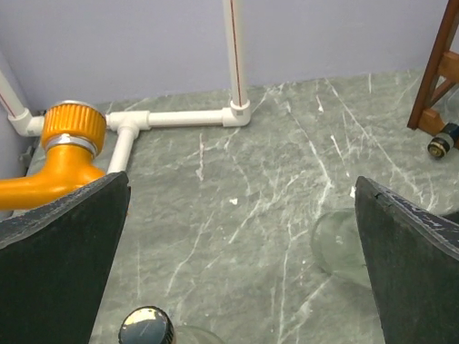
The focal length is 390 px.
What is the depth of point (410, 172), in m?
0.609
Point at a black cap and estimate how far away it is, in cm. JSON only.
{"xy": [146, 332], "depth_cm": 21.0}
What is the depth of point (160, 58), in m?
0.717
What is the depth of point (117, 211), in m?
0.138
